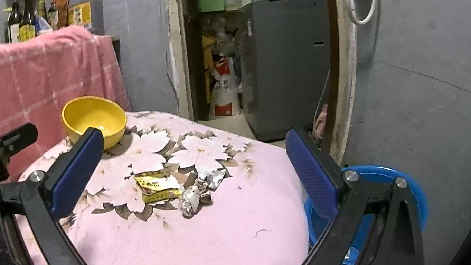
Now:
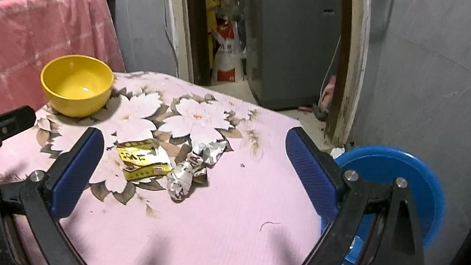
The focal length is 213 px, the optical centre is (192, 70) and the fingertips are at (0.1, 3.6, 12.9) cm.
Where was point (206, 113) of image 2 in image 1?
[207, 147]
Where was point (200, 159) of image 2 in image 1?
[206, 183]
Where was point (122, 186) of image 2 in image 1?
[141, 207]
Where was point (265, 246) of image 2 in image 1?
[260, 249]
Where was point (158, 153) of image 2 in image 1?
[169, 180]
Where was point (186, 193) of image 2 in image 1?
[195, 211]
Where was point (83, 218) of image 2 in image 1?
[111, 234]
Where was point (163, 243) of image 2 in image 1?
[177, 249]
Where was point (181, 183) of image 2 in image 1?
[191, 202]
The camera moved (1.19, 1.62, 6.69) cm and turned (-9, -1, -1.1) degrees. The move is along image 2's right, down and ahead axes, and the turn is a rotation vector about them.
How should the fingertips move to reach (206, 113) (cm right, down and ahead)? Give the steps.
Same point in image 1: (207, 147)
Lens distortion: small
Without the rotation = (207, 147) rotated by (9, 1, 1.1) degrees = (209, 111)
Disparity in x = 209 - 206 = 3 px, too small to triangulate
Estimated depth: about 34.0 cm
Right of the camera: about 2.3 cm
Down from the camera: about 7.0 cm
Offset = (right, down, depth) - fingertips = (2.3, 7.0, 34.0) - (0.1, 3.6, 12.9) = (2.2, 3.4, 21.1) cm
Would closing now pinch that exact spot? no
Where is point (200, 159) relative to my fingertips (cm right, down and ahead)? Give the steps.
Same point in image 1: (206, 183)
Lens distortion: too large to triangulate
Estimated depth: about 23.1 cm
Right of the camera: about 1.0 cm
Down from the camera: about 10.4 cm
Offset = (right, down, depth) - fingertips = (1.0, 10.4, 23.1) - (0.1, 3.6, 12.9) = (0.9, 6.8, 10.2) cm
Would closing now pinch that exact spot? no
